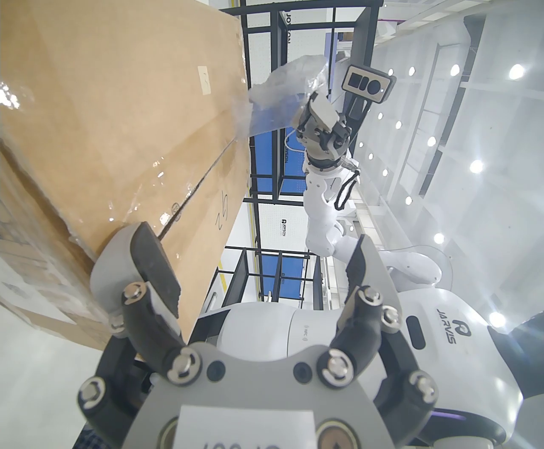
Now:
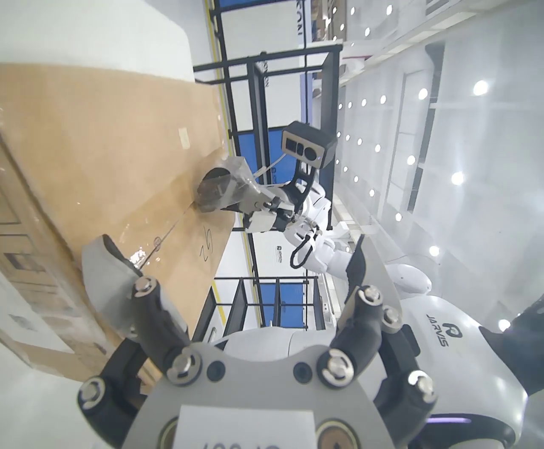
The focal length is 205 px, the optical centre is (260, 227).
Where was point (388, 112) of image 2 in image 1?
[415, 86]
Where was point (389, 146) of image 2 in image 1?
[410, 124]
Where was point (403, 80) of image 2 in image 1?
[436, 53]
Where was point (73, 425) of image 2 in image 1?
[71, 395]
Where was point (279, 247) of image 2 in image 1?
[283, 221]
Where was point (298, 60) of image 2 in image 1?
[326, 14]
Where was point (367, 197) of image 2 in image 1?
[379, 176]
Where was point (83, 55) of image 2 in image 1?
out of view
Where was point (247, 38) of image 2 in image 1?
out of view
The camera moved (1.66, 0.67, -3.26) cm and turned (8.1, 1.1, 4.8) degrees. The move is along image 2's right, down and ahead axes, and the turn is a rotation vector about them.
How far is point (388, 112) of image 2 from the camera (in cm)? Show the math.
Same point in image 1: (415, 86)
Lens distortion: too large to triangulate
Depth ≈ 462.0 cm
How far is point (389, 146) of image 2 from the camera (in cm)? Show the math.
Same point in image 1: (410, 124)
Lens distortion: too large to triangulate
Depth ≈ 474.4 cm
